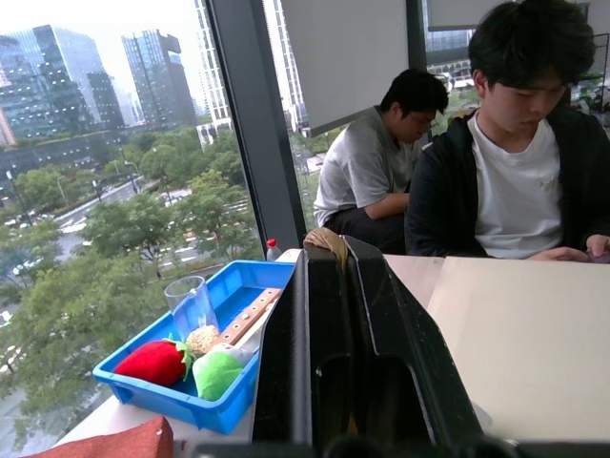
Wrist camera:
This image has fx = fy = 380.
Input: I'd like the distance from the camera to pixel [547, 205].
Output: 35.1 in
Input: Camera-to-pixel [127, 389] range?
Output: 20.1 in
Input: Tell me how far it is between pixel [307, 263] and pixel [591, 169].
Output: 39.9 in
